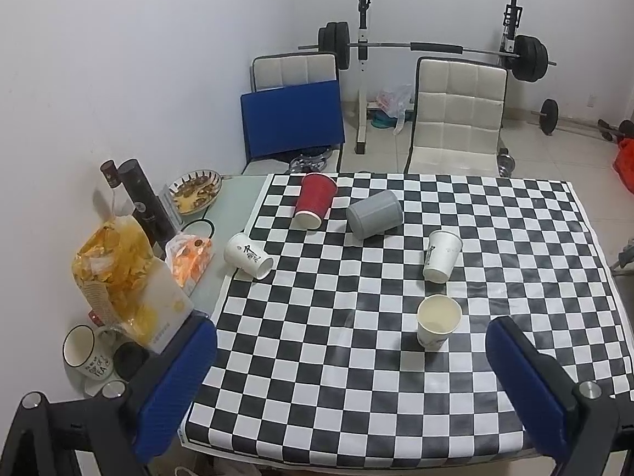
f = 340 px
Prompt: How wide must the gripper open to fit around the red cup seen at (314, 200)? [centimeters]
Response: 7.2

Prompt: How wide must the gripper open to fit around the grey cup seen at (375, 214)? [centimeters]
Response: 8.0

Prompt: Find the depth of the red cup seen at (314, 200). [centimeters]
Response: 72.1

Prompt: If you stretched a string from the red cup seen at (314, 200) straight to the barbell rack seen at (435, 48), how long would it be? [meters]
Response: 1.625

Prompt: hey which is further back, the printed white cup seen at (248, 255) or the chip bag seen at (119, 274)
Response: printed white cup

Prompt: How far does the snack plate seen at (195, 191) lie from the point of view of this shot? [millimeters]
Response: 836

